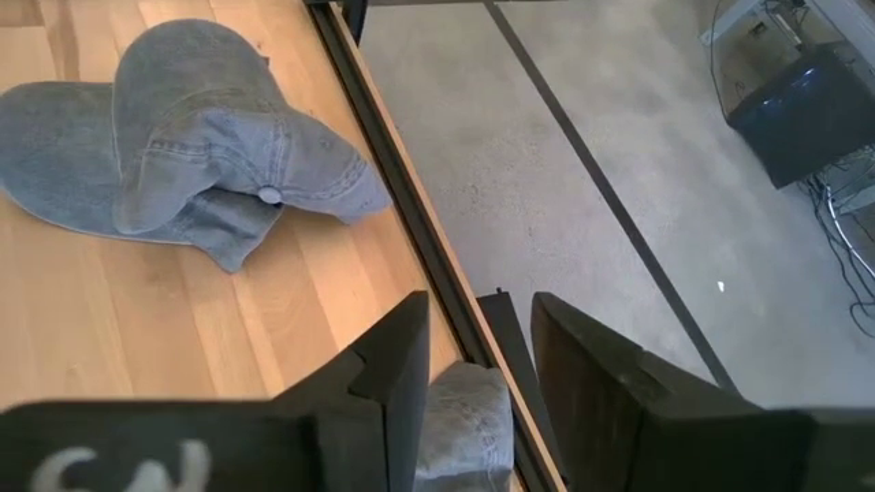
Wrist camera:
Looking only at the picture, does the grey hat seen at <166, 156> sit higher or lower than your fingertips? higher
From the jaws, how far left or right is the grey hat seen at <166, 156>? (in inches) 7in left
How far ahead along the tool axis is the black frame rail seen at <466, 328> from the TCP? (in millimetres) approximately 253mm
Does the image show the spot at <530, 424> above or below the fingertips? below
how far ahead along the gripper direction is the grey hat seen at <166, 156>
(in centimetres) approximately 18cm
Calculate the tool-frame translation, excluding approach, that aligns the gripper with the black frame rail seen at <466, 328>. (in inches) 1in right, then 6in down
